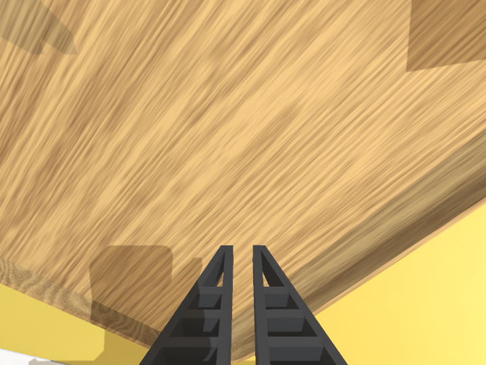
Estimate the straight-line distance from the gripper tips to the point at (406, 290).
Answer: About 12.3 cm
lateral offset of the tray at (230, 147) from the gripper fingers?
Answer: 0.5 cm to the left
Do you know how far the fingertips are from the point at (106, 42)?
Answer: About 8.4 cm
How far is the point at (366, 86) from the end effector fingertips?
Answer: About 7.4 cm
